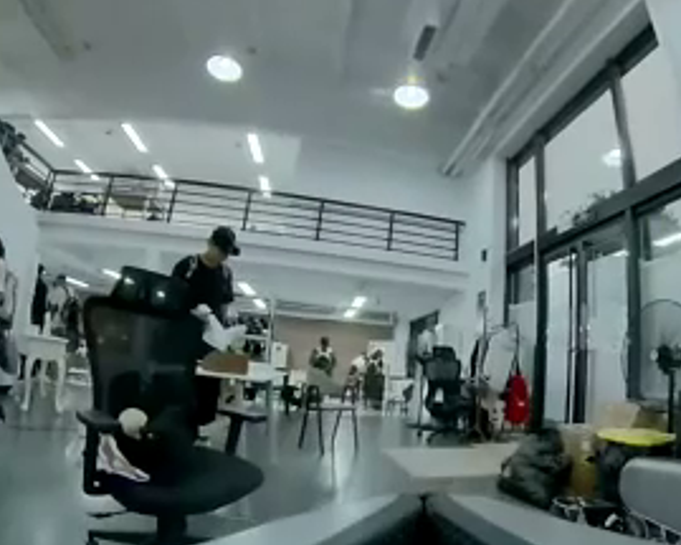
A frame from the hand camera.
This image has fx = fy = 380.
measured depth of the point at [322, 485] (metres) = 2.5
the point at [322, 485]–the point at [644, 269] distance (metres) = 3.4
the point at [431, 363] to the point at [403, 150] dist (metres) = 4.4
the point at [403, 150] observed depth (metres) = 7.2
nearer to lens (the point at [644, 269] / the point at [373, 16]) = point at [644, 269]
